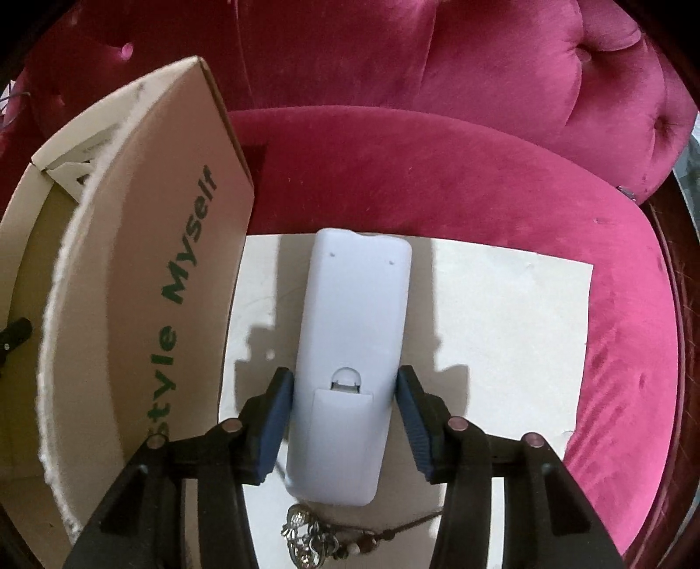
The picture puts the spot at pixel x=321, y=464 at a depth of 0.105m.
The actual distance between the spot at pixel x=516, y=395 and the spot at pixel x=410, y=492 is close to 0.089m.
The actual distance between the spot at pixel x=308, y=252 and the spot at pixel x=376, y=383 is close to 0.093m.
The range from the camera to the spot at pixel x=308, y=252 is 0.165m.
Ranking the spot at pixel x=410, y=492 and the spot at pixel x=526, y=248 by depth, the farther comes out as the spot at pixel x=526, y=248.
